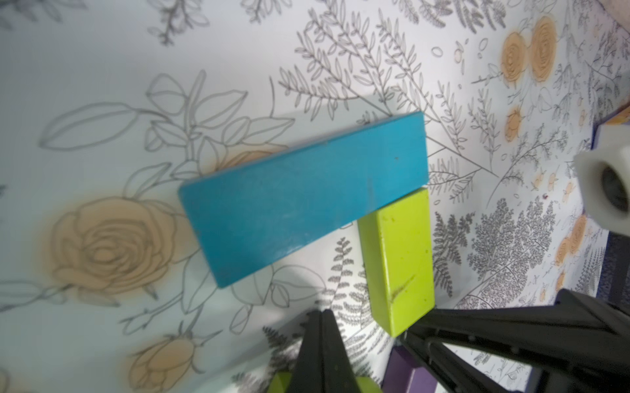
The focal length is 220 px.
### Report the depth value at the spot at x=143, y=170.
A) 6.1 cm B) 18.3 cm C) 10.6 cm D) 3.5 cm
A) 6.1 cm

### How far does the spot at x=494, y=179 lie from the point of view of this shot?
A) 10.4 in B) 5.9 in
B) 5.9 in

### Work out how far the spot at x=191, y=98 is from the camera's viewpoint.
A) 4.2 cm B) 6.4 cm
B) 6.4 cm

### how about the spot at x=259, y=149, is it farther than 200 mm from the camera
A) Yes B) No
B) No

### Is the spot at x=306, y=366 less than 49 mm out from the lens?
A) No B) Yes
A) No

